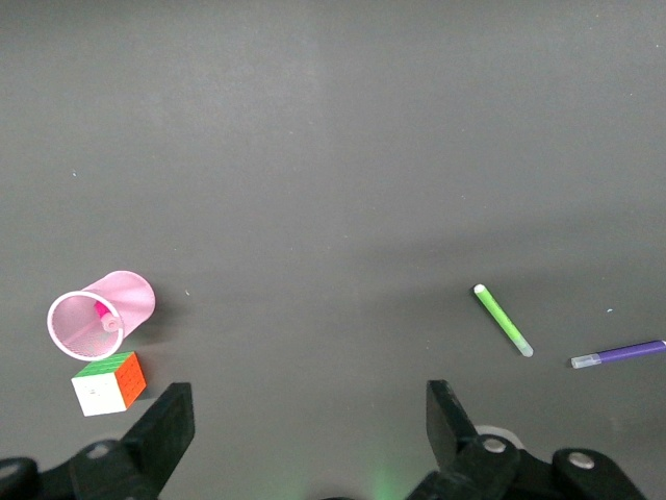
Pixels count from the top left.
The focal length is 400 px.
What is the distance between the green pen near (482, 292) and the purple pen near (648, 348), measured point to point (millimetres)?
260 millimetres.
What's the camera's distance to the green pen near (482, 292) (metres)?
0.549 metres.
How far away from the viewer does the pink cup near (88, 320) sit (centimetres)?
53.0 centimetres.
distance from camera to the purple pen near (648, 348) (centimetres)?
56.9 centimetres.
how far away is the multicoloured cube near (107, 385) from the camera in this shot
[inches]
21.2 inches.
